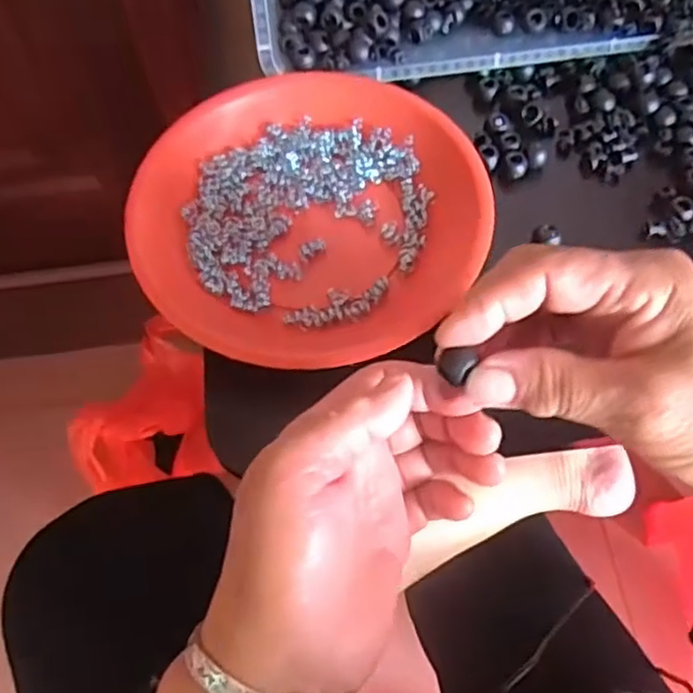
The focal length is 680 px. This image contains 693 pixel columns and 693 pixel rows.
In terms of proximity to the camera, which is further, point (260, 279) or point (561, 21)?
point (561, 21)

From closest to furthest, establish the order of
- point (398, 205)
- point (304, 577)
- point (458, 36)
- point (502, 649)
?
point (304, 577) < point (398, 205) < point (458, 36) < point (502, 649)

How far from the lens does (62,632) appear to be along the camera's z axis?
1.479 ft

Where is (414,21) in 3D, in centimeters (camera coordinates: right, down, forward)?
(4.4, -20.8, 43.7)

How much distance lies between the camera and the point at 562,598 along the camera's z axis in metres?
0.56

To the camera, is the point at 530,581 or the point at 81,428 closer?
the point at 530,581

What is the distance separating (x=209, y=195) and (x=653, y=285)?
0.26 meters

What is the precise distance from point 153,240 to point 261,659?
235mm

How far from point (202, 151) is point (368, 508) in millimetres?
245

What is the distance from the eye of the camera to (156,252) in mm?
367

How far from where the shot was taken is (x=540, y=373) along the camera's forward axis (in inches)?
9.28

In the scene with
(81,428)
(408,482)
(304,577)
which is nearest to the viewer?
(304,577)

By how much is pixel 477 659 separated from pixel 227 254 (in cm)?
40.4

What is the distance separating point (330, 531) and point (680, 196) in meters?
0.30

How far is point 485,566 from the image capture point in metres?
0.59

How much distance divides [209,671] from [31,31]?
34.61 inches

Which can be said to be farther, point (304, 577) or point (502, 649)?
point (502, 649)

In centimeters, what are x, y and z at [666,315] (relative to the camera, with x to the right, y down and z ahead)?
(10.5, -1.0, 22.4)

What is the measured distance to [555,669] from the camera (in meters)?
0.55

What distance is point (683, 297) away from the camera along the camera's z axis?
0.22m

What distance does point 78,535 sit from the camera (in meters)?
0.47

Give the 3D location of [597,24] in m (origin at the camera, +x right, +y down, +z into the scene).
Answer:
(0.159, -0.204, 0.433)

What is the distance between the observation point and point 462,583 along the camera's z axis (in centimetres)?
59.1
